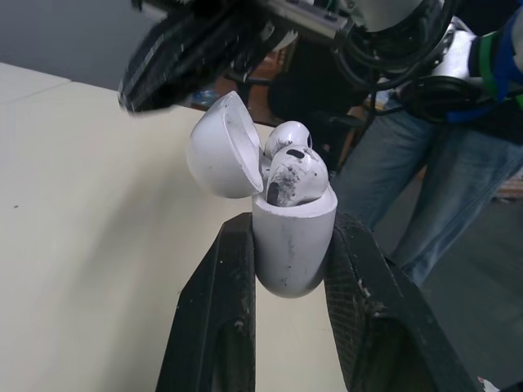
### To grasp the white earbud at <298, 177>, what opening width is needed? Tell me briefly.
Measured across, the white earbud at <298, 177> comes to 0.013 m.

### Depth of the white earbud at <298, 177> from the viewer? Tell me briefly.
In this image, the depth of the white earbud at <298, 177> is roughly 0.072 m.

